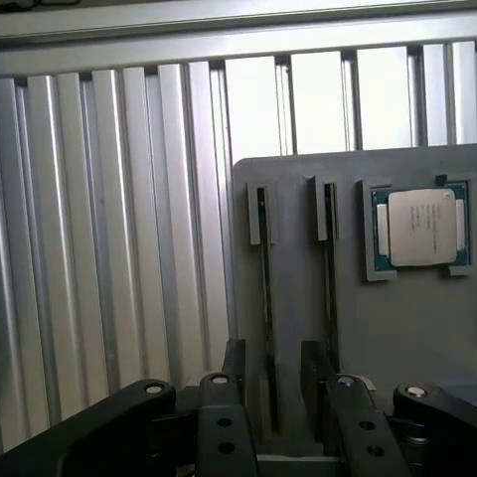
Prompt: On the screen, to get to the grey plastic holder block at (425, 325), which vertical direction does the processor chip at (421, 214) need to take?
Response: Down

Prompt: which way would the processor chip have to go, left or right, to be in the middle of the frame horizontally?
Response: Left

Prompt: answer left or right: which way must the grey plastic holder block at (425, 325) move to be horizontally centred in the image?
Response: Left

